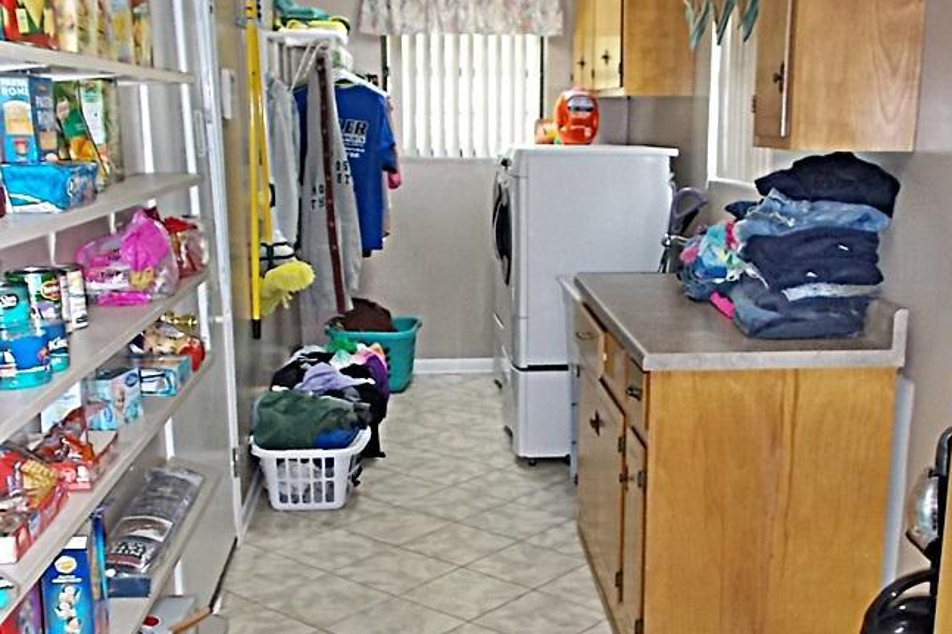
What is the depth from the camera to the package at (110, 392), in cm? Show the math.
Opposite edges: (116, 362), (115, 430)
Physical span parallel to the image plane ≈ 13.0 cm
Span in pixels = √((116 − 115)² + (430 − 362)²) = 68 px
Focal length ≈ 1130 px
Distance = focal length × physical span ÷ span in pixels = 1130 × 13.0 ÷ 68 = 216.0 cm
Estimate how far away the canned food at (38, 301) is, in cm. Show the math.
Opposite edges: (42, 267), (42, 327)
Physical span parallel to the image plane ≈ 9.5 cm
Span in pixels = 327 − 267 = 60 px
Distance = focal length × physical span ÷ span in pixels = 1130 × 9.5 ÷ 60 = 178.9 cm
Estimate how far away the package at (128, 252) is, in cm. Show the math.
Opposite edges: (78, 258), (176, 258)
Physical span parallel to the image plane ≈ 19.3 cm
Span in pixels = 176 − 78 = 98 px
Distance = focal length × physical span ÷ span in pixels = 1130 × 19.3 ÷ 98 = 222.5 cm
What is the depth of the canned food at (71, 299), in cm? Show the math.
Opposite edges: (71, 266), (77, 330)
Physical span parallel to the image plane ≈ 12.4 cm
Span in pixels = √((77 − 71)² + (330 − 266)²) = 64 px
Distance = focal length × physical span ÷ span in pixels = 1130 × 12.4 ÷ 64 = 218.9 cm
